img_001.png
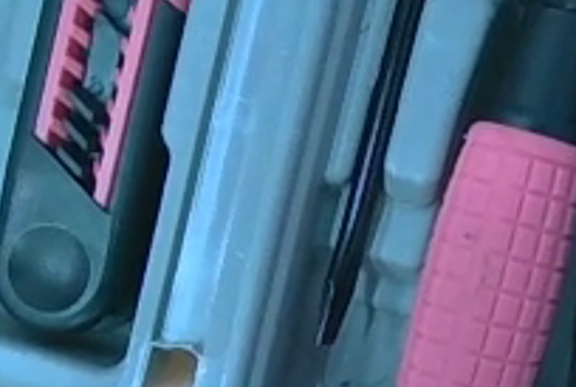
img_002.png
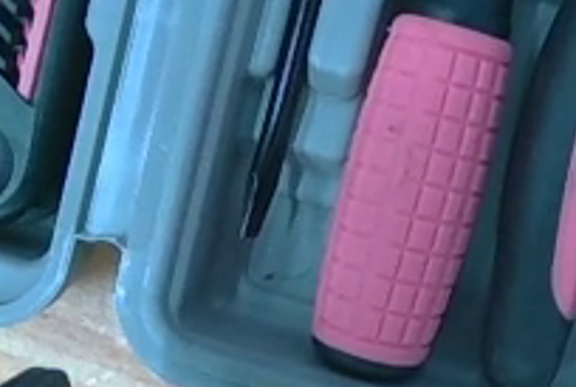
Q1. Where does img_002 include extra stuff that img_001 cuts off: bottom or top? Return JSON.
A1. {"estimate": "bottom"}

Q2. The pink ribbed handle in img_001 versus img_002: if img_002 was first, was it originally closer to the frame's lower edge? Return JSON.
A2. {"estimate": "no"}

